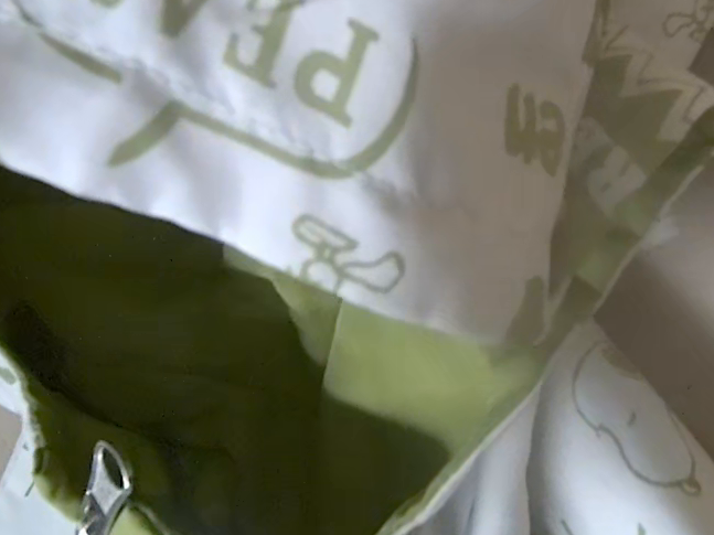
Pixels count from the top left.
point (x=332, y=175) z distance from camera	3.7 in
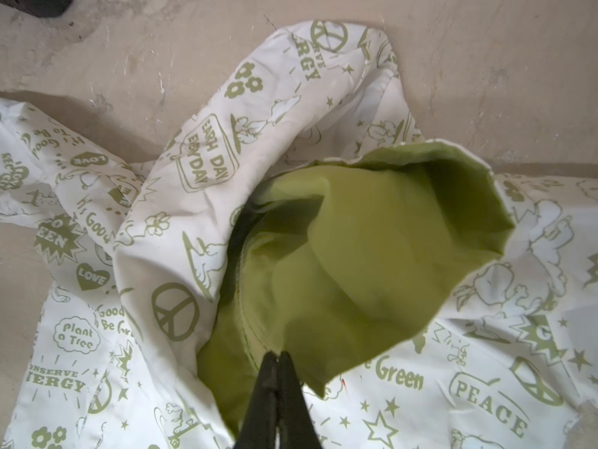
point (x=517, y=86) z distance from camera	9.5 in
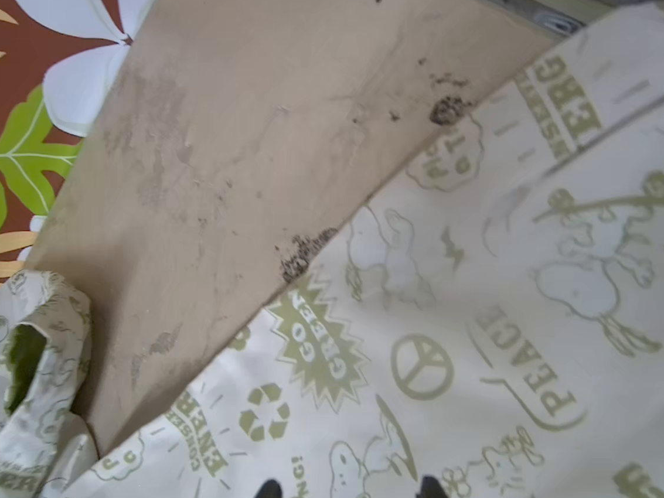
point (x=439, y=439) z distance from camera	6.9 in
